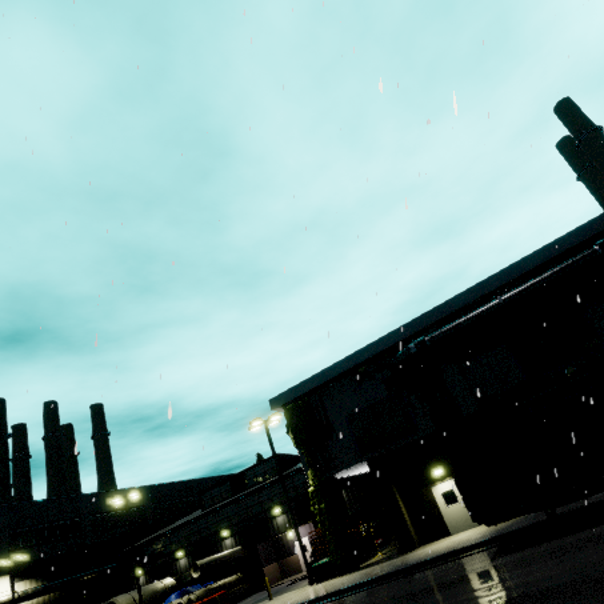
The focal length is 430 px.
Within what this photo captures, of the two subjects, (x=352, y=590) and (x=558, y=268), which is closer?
(x=352, y=590)

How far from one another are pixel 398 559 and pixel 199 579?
26.9 m

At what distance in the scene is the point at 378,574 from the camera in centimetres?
1794

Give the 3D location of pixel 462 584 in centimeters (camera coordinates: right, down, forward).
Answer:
(473, 835, 1172)

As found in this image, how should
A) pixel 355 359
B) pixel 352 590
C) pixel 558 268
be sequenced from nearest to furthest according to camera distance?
pixel 352 590 < pixel 558 268 < pixel 355 359

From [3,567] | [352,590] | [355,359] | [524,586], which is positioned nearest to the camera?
[524,586]

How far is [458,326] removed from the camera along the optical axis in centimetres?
2107

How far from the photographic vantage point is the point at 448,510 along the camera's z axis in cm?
2064

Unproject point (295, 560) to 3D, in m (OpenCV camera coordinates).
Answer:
(-0.40, 22.67, 36.05)

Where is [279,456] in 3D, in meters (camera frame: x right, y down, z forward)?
(-1.98, 15.32, 41.14)

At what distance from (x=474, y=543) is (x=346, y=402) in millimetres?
10973

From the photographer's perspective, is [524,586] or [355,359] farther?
[355,359]

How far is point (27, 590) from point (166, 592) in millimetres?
12977

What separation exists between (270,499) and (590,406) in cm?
3038

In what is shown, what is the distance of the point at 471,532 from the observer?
18.6 m

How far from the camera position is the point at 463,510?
798 inches

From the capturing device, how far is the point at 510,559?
1228cm

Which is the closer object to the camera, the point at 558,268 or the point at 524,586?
the point at 524,586

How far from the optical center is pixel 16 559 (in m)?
40.8

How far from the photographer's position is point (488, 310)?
67.0 ft

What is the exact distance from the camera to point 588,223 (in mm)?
19483

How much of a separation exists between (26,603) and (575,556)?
4815cm

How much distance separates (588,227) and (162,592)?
137ft
